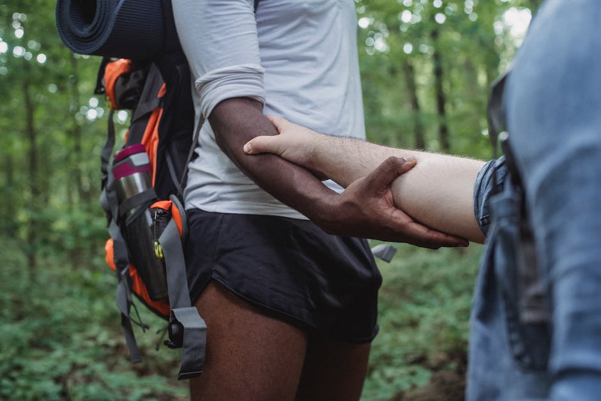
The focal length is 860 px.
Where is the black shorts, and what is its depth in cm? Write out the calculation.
Position in the image: (288, 270)
Edge pixels: (190, 234), (376, 305)
Size in pixels = √((376 - 190)² + (305 - 234)²) = 199 px
True size ≈ 29.9 cm
Depth = focal length × true size / size in pixels = 860 × 29.9 / 199 = 129.2 cm
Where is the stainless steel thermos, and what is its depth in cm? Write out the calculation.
Position in the image: (139, 217)
Edge pixels: (126, 148), (155, 300)
Size in pixels = √((155 - 126)² + (300 - 148)²) = 155 px
True size ≈ 24.7 cm
Depth = focal length × true size / size in pixels = 860 × 24.7 / 155 = 137.0 cm
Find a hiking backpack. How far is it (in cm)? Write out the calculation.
Position in the image: (151, 201)
Edge pixels: (141, 63), (179, 378)
Size in pixels = √((179 - 141)² + (378 - 63)²) = 317 px
True size ≈ 50.8 cm
Depth = focal length × true size / size in pixels = 860 × 50.8 / 317 = 137.8 cm
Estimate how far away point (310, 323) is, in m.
1.27
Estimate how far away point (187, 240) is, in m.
1.31
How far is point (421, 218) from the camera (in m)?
1.13
